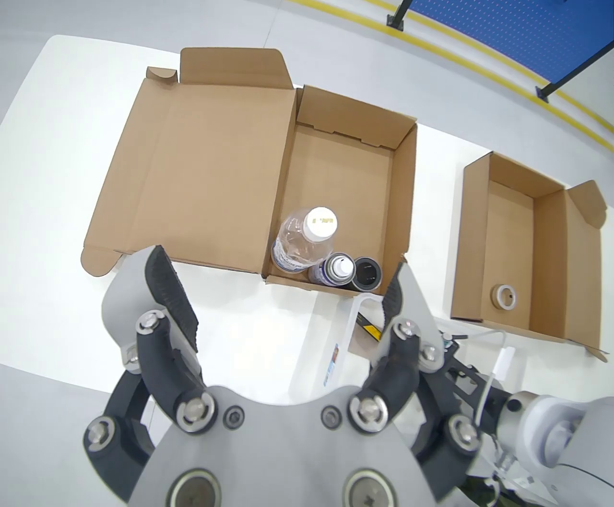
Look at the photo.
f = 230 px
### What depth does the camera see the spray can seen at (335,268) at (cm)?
The camera is 29.7 centimeters from the spray can seen at (335,268).

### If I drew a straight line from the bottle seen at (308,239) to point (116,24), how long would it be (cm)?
Roughly 200.4 centimeters.

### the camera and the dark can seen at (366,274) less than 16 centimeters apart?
No

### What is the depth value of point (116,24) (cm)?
Somewhere near 121.8 centimeters.

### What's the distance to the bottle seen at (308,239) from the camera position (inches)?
Its depth is about 9.0 inches.

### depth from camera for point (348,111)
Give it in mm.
Point (348,111) sits about 388 millimeters away.

